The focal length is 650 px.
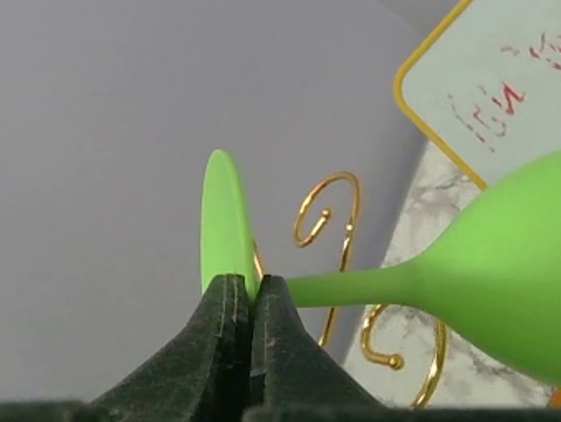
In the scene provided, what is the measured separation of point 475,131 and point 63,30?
1.504ft

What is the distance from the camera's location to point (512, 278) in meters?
0.14

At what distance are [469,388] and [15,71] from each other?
570 millimetres

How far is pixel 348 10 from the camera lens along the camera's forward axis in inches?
34.11

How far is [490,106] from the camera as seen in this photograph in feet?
1.62

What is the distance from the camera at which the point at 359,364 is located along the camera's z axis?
798 millimetres

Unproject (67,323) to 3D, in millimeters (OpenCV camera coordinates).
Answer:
(-236, 124, 716)

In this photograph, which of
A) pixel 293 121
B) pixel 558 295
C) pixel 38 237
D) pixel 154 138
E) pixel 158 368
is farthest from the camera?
pixel 293 121

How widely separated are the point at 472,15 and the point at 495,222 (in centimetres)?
36.8

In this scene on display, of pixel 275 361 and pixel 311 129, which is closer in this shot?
pixel 275 361

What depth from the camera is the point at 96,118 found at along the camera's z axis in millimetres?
724

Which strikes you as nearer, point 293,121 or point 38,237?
point 38,237

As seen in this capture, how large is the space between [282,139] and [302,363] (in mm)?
745

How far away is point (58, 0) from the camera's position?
2.305 feet

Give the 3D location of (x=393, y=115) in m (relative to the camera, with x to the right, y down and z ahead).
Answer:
(0.157, -0.133, 0.903)

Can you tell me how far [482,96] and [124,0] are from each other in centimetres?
43.6

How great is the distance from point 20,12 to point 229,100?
252mm

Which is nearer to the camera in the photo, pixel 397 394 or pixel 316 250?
pixel 397 394

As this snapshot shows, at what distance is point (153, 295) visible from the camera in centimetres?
75.9

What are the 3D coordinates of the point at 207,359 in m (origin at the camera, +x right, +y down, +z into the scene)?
(-0.010, 0.021, 0.093)

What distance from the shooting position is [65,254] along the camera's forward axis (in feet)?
2.34

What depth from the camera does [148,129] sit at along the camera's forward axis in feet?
2.46

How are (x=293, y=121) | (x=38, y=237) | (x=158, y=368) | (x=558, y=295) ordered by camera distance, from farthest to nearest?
(x=293, y=121)
(x=38, y=237)
(x=558, y=295)
(x=158, y=368)
